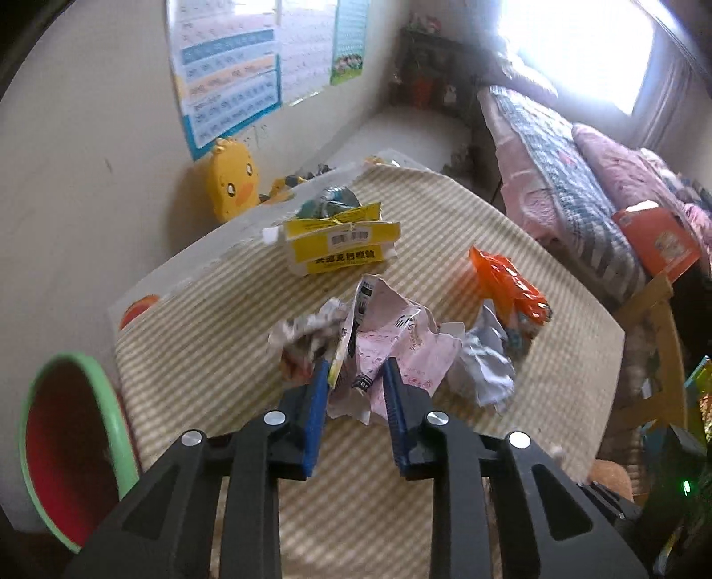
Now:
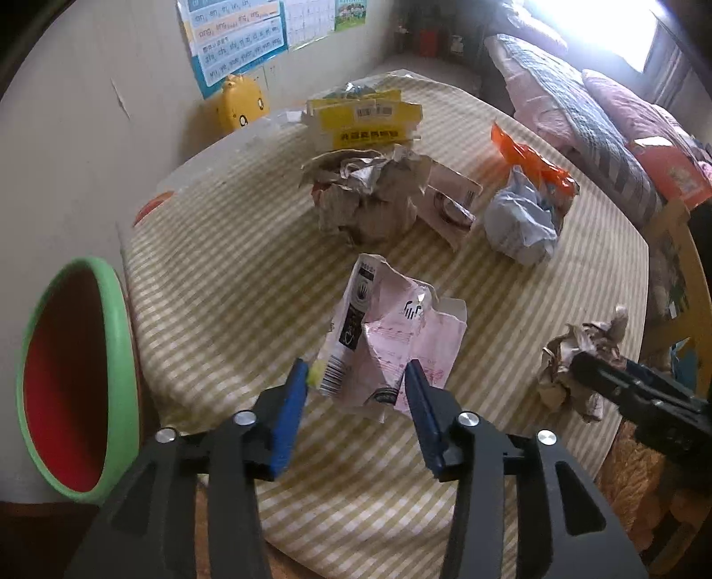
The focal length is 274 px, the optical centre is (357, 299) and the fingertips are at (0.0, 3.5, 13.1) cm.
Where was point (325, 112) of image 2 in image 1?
[299, 241]
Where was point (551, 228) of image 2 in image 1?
[509, 376]
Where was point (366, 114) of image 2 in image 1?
[341, 241]
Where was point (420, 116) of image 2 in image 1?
[397, 235]
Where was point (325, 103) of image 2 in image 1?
[299, 228]
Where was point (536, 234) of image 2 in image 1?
[490, 392]
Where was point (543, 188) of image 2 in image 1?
[514, 318]
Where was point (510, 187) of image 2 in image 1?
[477, 328]
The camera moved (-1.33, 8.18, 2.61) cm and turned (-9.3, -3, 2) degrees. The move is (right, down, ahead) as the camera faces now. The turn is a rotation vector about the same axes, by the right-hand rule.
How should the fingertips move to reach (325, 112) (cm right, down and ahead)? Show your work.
Match in image 1: (299, 241)
Lens distortion: too large to triangulate
Estimated depth ~ 20.5 cm
Right of the camera ~ -2.9 cm
Down from the camera ~ -17.1 cm
From the fingertips = (right, down, depth) - fingertips = (-2.9, -17.1, 20.5) - (0.0, 3.5, 13.1) = (-2.9, -20.6, 7.4) cm
Between the fingers? no
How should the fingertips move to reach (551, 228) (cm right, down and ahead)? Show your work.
Match in image 1: (509, 376)
Lens distortion: too large to triangulate
Estimated depth ~ 16.7 cm
Right of the camera ~ 15.1 cm
Down from the camera ~ -5.5 cm
From the fingertips = (right, down, depth) - fingertips = (15.1, -5.5, 16.7) - (0.0, 3.5, 13.1) = (15.1, -9.0, 3.6) cm
Between the fingers? no
